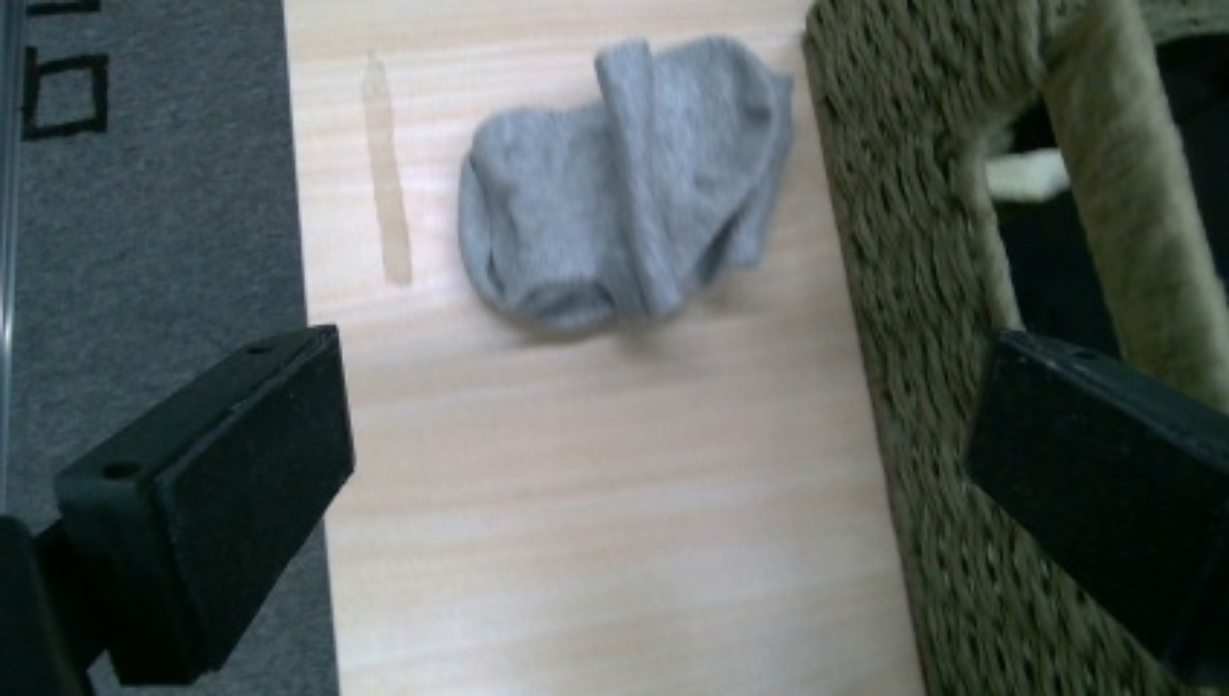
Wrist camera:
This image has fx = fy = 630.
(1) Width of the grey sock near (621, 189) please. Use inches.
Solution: Approximately 4.2 in.
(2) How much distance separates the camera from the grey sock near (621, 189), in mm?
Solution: Approximately 196 mm.
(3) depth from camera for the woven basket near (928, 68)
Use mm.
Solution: Approximately 168 mm.
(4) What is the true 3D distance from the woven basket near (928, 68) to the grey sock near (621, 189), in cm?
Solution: Approximately 9.1 cm.
